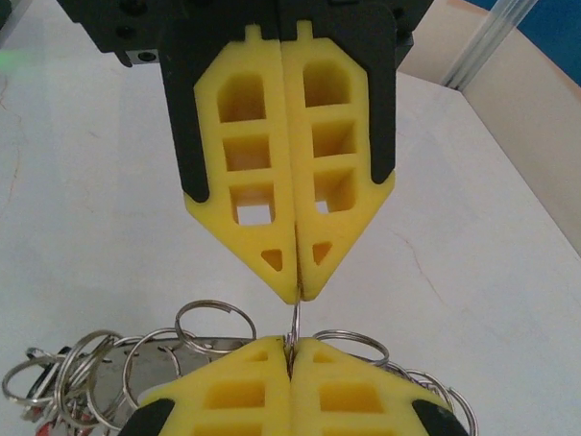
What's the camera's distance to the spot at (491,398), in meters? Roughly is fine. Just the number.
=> 0.31
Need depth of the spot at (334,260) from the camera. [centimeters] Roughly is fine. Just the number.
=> 9
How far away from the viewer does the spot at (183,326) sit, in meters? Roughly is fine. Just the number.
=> 0.25
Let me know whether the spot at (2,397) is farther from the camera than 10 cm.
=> Yep
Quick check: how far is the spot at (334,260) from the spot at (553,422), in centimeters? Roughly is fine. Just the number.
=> 35
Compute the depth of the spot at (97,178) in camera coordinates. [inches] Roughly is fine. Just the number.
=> 12
